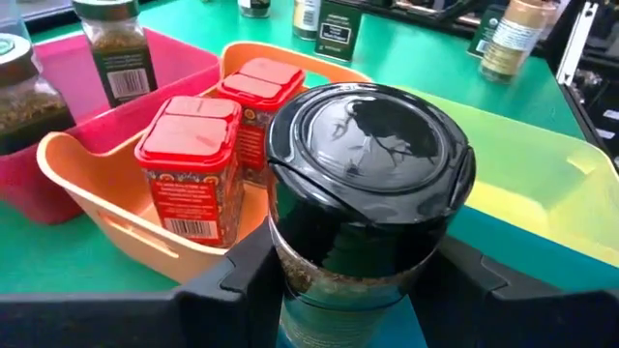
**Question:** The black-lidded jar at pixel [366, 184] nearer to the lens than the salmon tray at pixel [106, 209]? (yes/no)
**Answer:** yes

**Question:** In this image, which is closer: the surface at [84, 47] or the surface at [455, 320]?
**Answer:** The nearer one is the surface at [455, 320].

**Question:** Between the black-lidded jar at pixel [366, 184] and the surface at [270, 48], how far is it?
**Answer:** 26.0 centimetres or so.

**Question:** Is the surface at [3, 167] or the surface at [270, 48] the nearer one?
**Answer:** the surface at [3, 167]

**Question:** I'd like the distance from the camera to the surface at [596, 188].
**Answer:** 23.9 centimetres from the camera.

